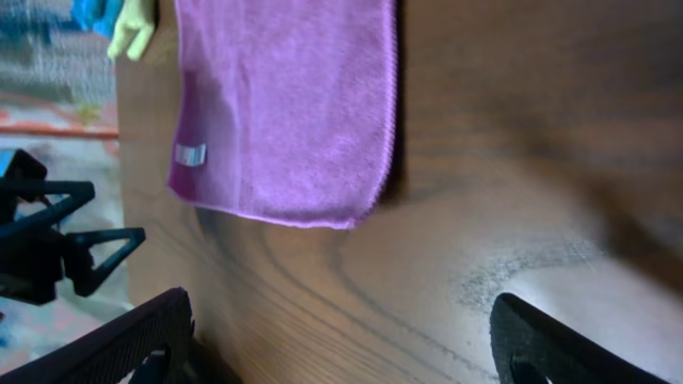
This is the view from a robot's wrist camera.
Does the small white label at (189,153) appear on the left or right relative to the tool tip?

I'd say left.

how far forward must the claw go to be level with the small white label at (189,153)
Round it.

I'd say 27 cm.

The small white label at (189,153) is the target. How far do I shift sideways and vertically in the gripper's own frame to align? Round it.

Move 16 cm left and 4 cm down.

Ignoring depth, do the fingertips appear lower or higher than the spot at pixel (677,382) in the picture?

The fingertips are higher in the picture.

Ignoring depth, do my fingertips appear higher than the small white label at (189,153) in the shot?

No.

